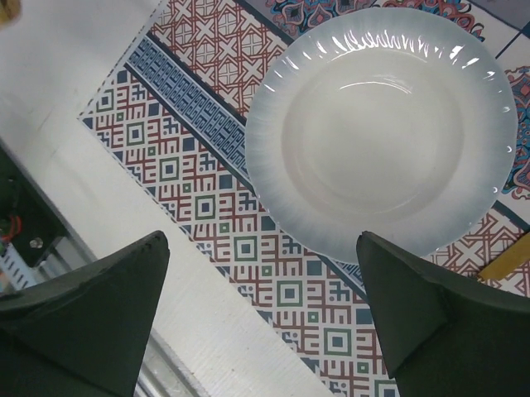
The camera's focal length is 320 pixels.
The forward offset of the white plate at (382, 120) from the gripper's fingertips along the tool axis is 0.16 metres.
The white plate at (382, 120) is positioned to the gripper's right.
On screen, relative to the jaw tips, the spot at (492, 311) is lower.
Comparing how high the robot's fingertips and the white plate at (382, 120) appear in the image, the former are lower.
